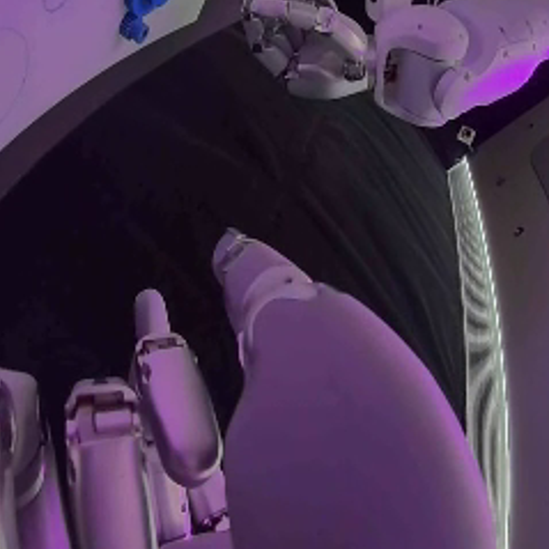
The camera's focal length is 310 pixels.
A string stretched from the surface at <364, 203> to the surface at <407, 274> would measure 36.4cm.
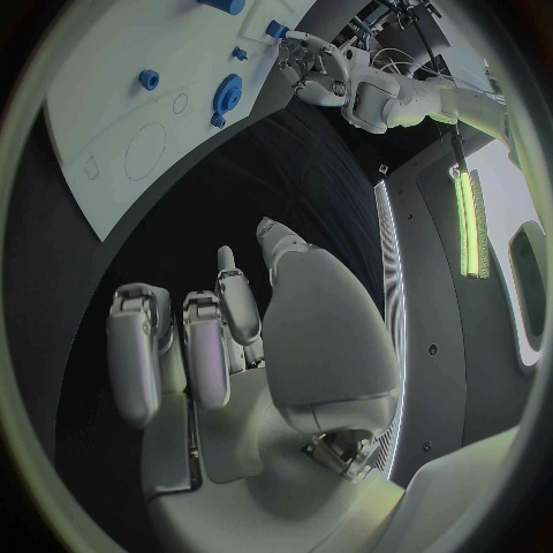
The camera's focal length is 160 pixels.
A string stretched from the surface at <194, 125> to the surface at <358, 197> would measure 216.8cm.
